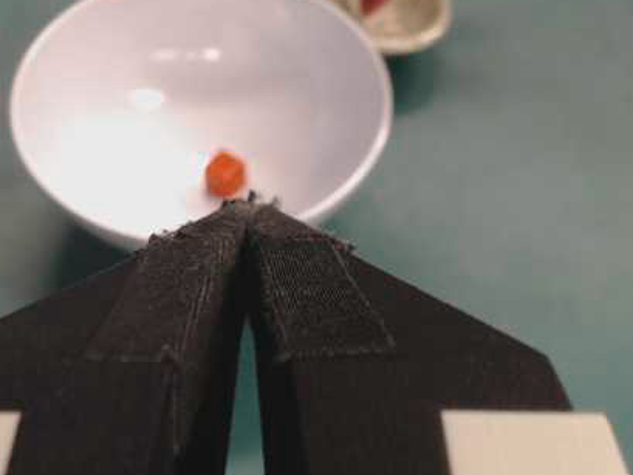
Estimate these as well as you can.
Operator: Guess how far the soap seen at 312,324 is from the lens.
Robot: not visible
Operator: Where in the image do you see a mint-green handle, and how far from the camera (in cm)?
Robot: not found
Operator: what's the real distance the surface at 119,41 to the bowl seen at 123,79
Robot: around 1.1 centimetres
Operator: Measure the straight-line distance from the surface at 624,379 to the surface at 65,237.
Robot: around 14.6 centimetres
